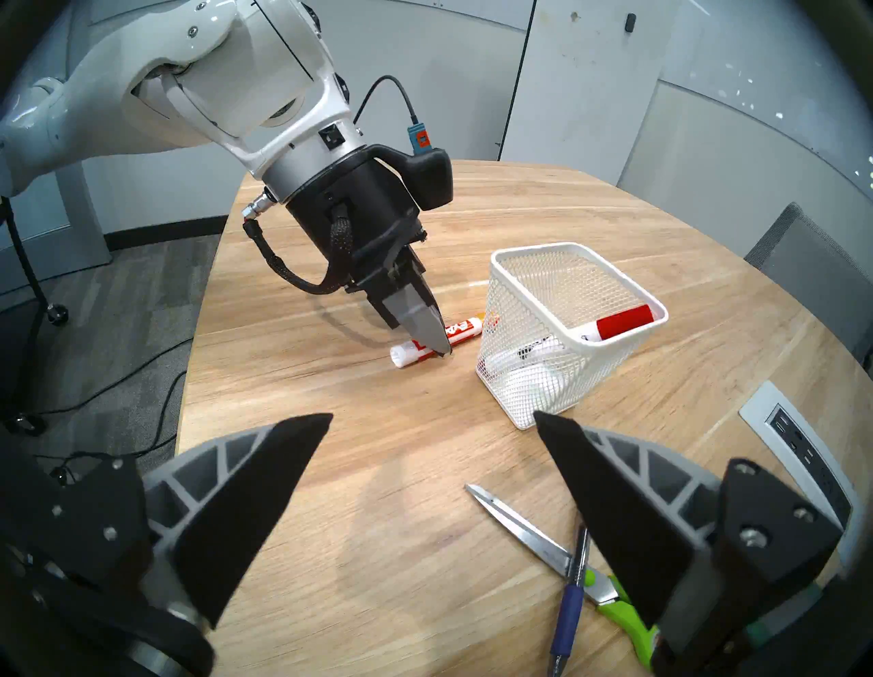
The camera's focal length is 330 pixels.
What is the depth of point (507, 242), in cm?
49.6
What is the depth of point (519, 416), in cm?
24.3
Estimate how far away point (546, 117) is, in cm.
193.9
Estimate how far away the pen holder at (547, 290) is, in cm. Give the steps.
Physical size ≈ 13.3 cm
Opposite edges: (480, 378), (607, 262)
Size in the image = √((607 - 480)² + (378 - 262)²) = 172 px
Distance from the camera = focal length · physical size / size in the image = 330 · 13.3 / 172 = 25.5 cm
